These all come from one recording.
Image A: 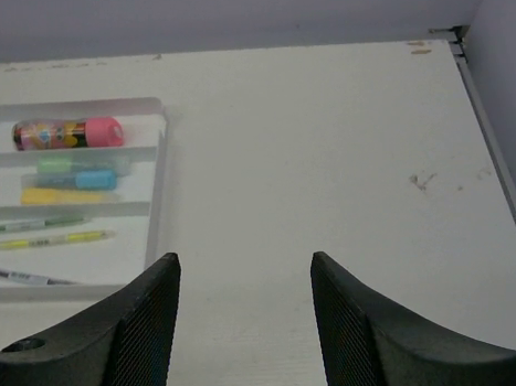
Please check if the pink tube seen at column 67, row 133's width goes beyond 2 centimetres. Yes
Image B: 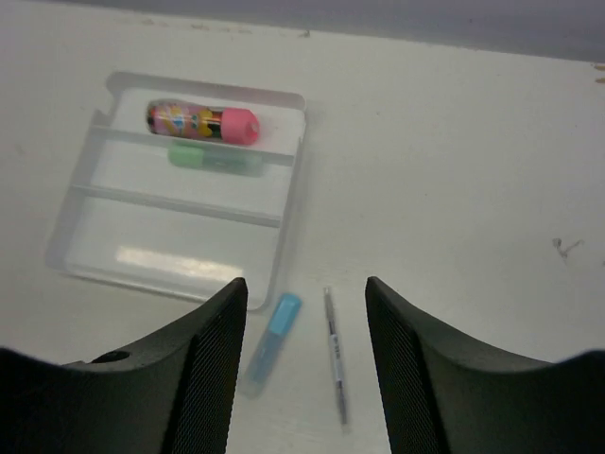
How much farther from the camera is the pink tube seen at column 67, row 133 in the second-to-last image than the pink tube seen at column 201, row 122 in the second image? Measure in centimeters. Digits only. 10.6
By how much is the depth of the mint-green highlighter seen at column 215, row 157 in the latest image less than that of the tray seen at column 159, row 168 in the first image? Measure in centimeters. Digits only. 8.9
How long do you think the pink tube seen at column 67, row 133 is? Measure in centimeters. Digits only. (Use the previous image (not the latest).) 13.8
